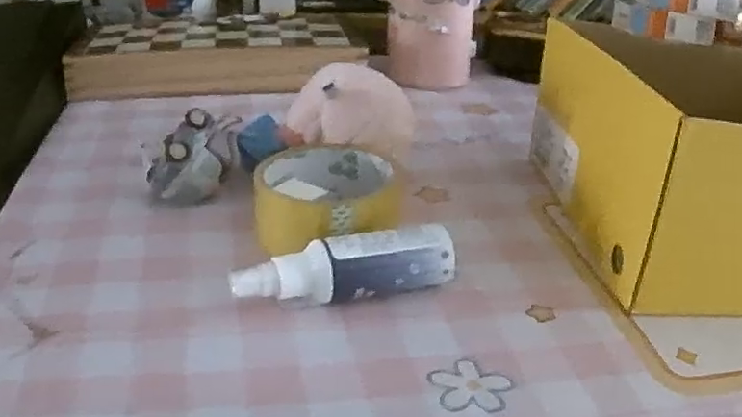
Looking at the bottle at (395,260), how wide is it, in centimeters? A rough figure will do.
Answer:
That'd be about 3 cm.
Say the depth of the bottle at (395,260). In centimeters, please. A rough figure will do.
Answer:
Depth: 36 cm.
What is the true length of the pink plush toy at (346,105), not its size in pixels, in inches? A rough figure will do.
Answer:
I make the pink plush toy at (346,105) about 3 in.
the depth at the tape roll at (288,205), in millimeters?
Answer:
391 mm, roughly.
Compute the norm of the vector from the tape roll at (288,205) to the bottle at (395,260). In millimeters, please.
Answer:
68 mm
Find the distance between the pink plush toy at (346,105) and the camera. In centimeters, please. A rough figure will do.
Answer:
Roughly 44 cm from the viewpoint.
